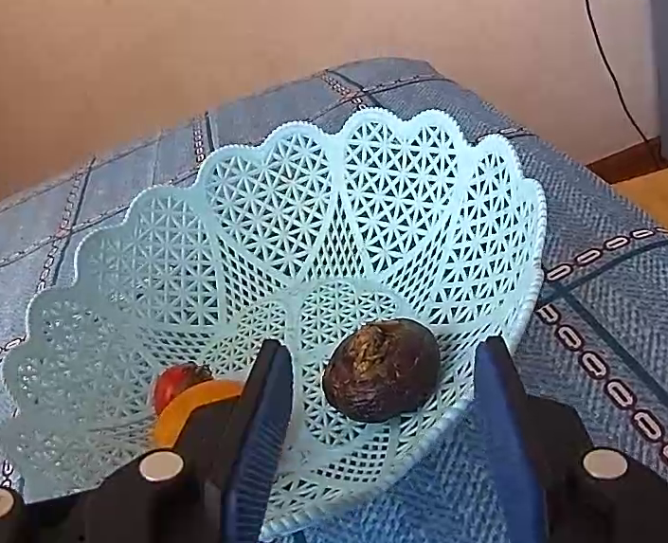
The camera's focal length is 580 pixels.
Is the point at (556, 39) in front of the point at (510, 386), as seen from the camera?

No

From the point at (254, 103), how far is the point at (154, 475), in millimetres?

481

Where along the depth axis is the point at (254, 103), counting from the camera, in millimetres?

522

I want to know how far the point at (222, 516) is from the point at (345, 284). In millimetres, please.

197

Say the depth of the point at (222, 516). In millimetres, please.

77

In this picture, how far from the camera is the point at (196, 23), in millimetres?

1077

